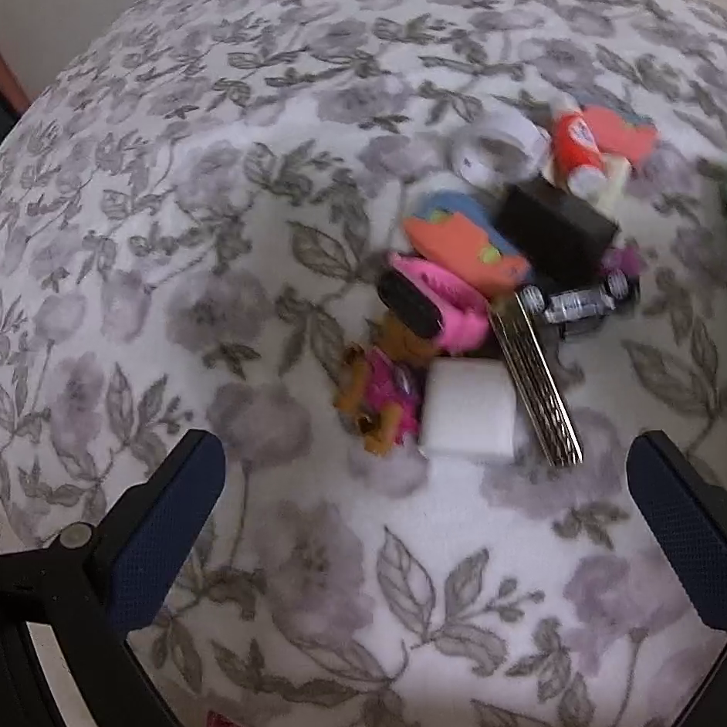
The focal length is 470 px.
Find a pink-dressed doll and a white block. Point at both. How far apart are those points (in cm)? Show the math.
Pink-dressed doll: at (375, 386), depth: about 21.6 cm
White block: at (469, 408), depth: about 20.4 cm
Gap in the image plane: about 4.3 cm
Depth gap = 21.6 - 20.4 = 1.2 cm
Straight-line distance = sqrt(gap in the image plane^2 + depth gap^2) = sqrt(4.3^2 + 1.2^2) = 4.5 cm
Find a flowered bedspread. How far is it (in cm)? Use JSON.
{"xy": [157, 231], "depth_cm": 31.2}
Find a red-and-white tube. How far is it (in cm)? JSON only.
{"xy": [576, 150], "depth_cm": 24.1}
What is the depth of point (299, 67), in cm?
38.2
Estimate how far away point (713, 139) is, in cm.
28.8
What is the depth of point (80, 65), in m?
0.509
